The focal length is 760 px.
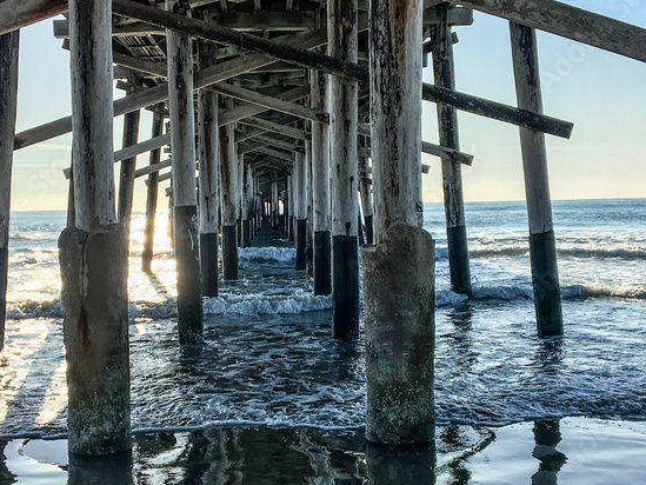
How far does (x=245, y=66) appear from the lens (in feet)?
27.4

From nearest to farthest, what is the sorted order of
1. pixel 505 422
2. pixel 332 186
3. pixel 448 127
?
pixel 505 422 < pixel 332 186 < pixel 448 127

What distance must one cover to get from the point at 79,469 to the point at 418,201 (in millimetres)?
2169

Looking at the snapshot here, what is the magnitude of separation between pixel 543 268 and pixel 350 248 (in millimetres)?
1818

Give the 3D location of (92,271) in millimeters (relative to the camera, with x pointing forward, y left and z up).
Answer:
(3776, 1158, -145)

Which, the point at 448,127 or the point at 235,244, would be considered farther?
the point at 235,244

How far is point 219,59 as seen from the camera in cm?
1156

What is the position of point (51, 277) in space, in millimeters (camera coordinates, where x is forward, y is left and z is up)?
(16911, 6130, -783)

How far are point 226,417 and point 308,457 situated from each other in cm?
99

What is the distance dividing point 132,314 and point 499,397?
6.25 m

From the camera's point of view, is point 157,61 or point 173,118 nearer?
point 173,118

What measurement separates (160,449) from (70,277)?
3.53 feet

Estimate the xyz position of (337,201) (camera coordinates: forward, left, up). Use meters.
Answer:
(7.61, -0.13, 0.39)

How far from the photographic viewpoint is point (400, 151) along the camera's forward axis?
12.5ft

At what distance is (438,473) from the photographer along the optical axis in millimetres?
3561

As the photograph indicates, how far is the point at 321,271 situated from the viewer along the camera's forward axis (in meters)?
11.0

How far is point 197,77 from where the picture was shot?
848cm

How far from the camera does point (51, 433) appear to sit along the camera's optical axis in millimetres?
4382

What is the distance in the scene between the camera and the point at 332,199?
7.79 m

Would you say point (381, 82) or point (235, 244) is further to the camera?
point (235, 244)

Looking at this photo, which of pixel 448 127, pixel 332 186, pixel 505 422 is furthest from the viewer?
pixel 448 127

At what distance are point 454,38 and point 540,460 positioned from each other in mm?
7829

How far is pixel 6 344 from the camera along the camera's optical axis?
25.5 ft
